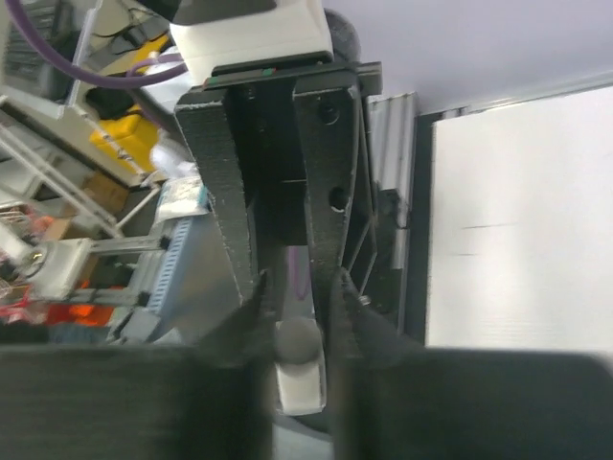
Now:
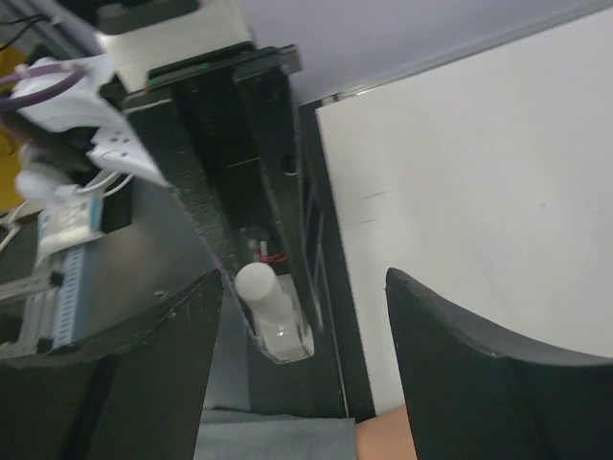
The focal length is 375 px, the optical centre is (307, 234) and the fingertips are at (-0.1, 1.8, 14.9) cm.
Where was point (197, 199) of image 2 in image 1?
[230, 213]
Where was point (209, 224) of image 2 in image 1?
[237, 242]
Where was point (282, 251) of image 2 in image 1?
[312, 291]
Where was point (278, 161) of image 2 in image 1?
[326, 193]
